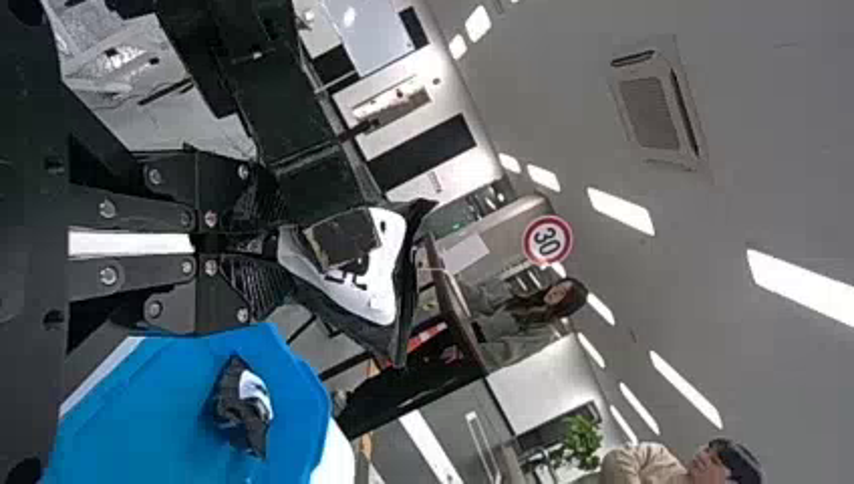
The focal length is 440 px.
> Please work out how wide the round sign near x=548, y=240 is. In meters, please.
0.405m.
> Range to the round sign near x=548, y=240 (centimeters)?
390.6cm.
